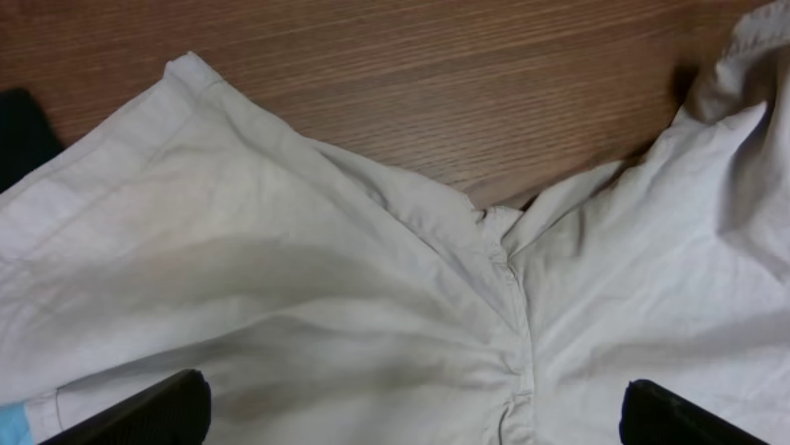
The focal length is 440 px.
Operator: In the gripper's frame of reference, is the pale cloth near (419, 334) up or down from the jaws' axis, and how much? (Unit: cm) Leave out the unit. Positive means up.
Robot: -11.2
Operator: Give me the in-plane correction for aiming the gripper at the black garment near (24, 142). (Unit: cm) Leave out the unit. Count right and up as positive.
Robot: [-23.8, 1.2]
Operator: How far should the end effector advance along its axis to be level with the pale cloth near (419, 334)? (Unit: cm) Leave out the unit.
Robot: 16.5
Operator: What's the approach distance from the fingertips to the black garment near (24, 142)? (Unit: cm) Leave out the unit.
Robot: 18.7
